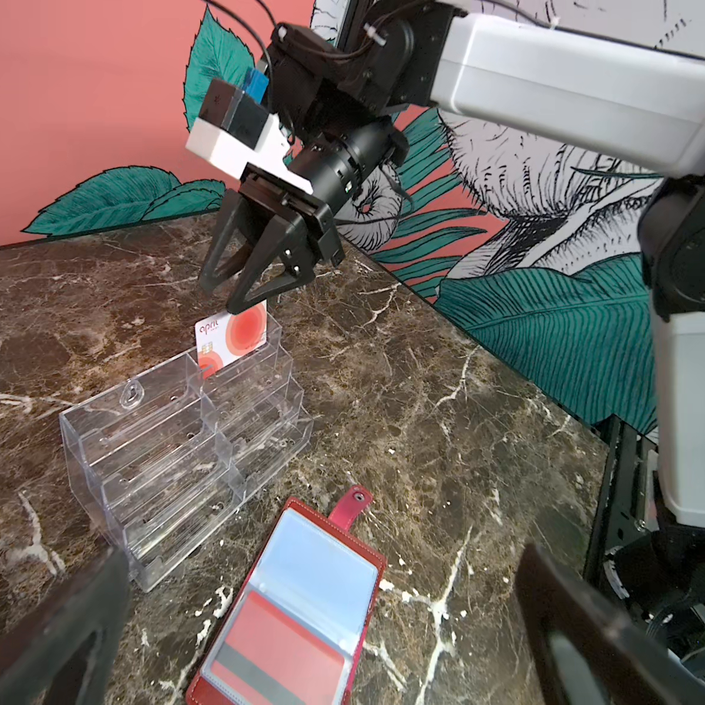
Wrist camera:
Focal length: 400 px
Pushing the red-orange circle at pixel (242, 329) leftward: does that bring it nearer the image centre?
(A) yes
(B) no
(B) no
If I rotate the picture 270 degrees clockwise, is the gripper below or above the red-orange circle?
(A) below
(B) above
(B) above
